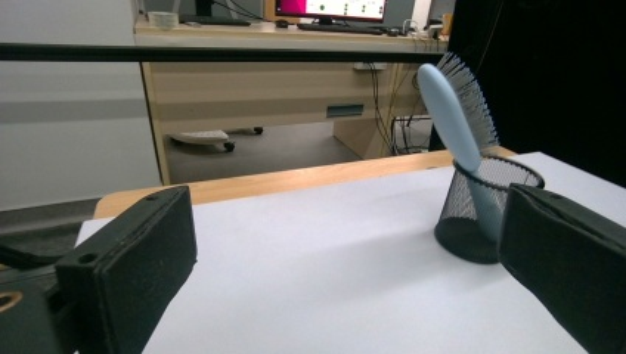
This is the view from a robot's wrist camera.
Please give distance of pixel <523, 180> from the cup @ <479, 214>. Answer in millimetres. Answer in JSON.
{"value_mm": 72}
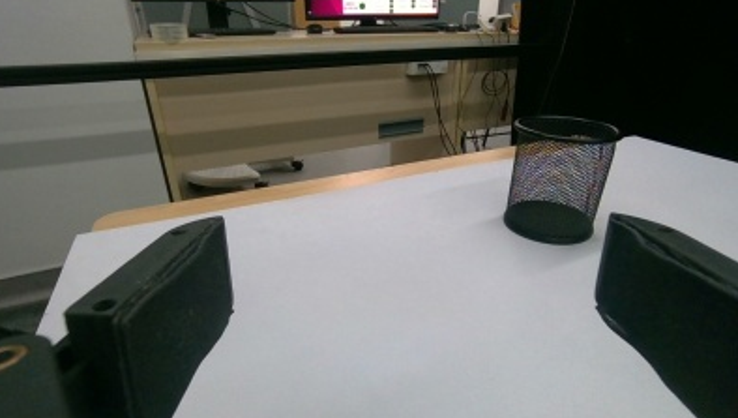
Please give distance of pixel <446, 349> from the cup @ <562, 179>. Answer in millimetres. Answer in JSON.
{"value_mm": 185}
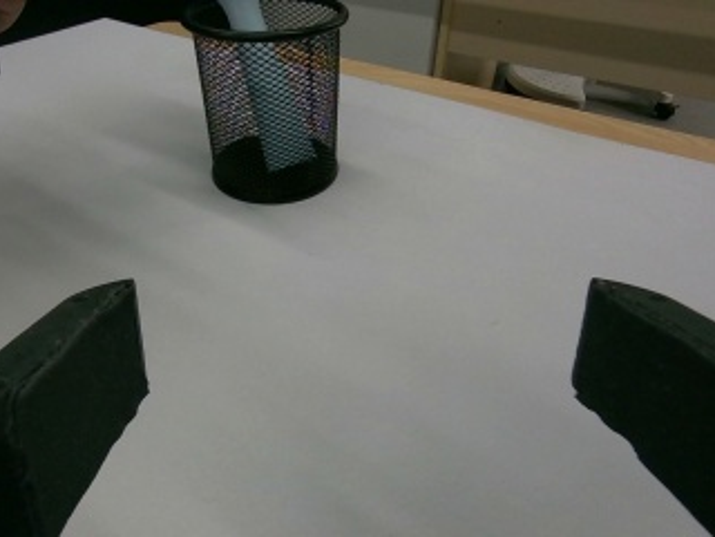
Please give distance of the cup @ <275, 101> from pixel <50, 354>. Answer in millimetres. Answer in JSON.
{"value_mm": 217}
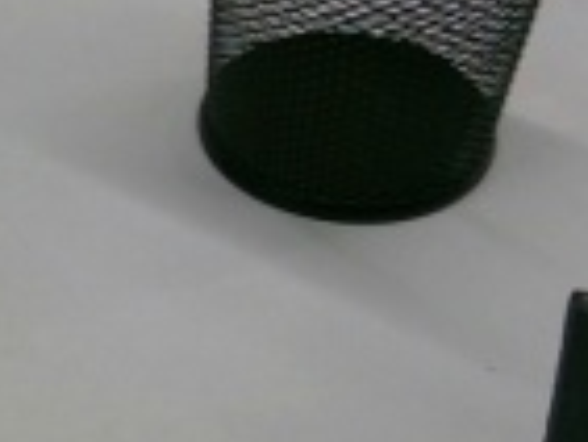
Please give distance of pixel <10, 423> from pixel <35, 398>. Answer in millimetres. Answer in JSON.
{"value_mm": 8}
